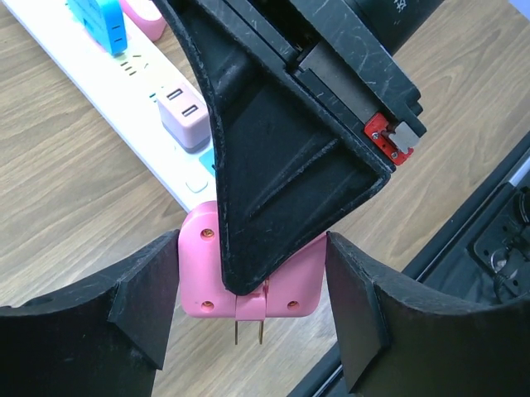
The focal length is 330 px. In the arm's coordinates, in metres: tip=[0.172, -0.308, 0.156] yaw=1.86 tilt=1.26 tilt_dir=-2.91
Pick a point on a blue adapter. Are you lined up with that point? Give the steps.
Blue adapter: pixel (99, 21)
Spot straight below the gripper: (254, 238)
Error right in the picture ≈ -0.118 m
Error up in the picture ≈ 0.192 m
Picture right, in the arm's axes = (cos(yaw), sin(yaw)) = (cos(1.86), sin(1.86)) = (-0.285, 0.958)
Picture up, in the arm's axes = (-sin(yaw), cos(yaw)) = (-0.958, -0.285)
Move = error right × picture right + error up × picture up = -0.118 × (-0.285, 0.958) + 0.192 × (-0.958, -0.285) = (-0.150, -0.168) m
Target = tip + move = (0.172, -0.308) + (-0.150, -0.168) = (0.022, -0.476) m
Distance to move = √((-0.150)² + (-0.168)²) = 0.225 m
Lined up (within 0.02 m)? 0.225 ≥ 0.02, so no
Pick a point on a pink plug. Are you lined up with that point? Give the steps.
Pink plug: pixel (198, 277)
Spot straight below the gripper: (254, 238)
Error right in the picture ≈ -0.024 m
Error up in the picture ≈ -0.018 m
Picture right, in the arm's axes = (cos(yaw), sin(yaw)) = (cos(1.86), sin(1.86)) = (-0.285, 0.958)
Picture up, in the arm's axes = (-sin(yaw), cos(yaw)) = (-0.958, -0.285)
Move = error right × picture right + error up × picture up = -0.024 × (-0.285, 0.958) + (-0.018) × (-0.958, -0.285) = (0.024, -0.018) m
Target = tip + move = (0.172, -0.308) + (0.024, -0.018) = (0.196, -0.326) m
Distance to move = √(0.024² + (-0.018)²) = 0.030 m
Lined up (within 0.02 m)? 0.030 ≥ 0.02, so no
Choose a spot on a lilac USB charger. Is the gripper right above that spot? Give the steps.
Lilac USB charger: pixel (184, 117)
Spot straight below the gripper: (254, 238)
Error right in the picture ≈ -0.045 m
Error up in the picture ≈ 0.106 m
Picture right, in the arm's axes = (cos(yaw), sin(yaw)) = (cos(1.86), sin(1.86)) = (-0.285, 0.958)
Picture up, in the arm's axes = (-sin(yaw), cos(yaw)) = (-0.958, -0.285)
Move = error right × picture right + error up × picture up = -0.045 × (-0.285, 0.958) + 0.106 × (-0.958, -0.285) = (-0.089, -0.073) m
Target = tip + move = (0.172, -0.308) + (-0.089, -0.073) = (0.083, -0.381) m
Distance to move = √((-0.089)² + (-0.073)²) = 0.115 m
Lined up (within 0.02 m)? 0.115 ≥ 0.02, so no
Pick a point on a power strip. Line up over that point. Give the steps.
Power strip: pixel (107, 92)
Spot straight below the gripper: (254, 238)
Error right in the picture ≈ -0.117 m
Error up in the picture ≈ 0.154 m
Picture right, in the arm's axes = (cos(yaw), sin(yaw)) = (cos(1.86), sin(1.86)) = (-0.285, 0.958)
Picture up, in the arm's axes = (-sin(yaw), cos(yaw)) = (-0.958, -0.285)
Move = error right × picture right + error up × picture up = -0.117 × (-0.285, 0.958) + 0.154 × (-0.958, -0.285) = (-0.114, -0.156) m
Target = tip + move = (0.172, -0.308) + (-0.114, -0.156) = (0.058, -0.464) m
Distance to move = √((-0.114)² + (-0.156)²) = 0.193 m
Lined up before the move (within 0.02 m)? 0.193 ≥ 0.02, so no
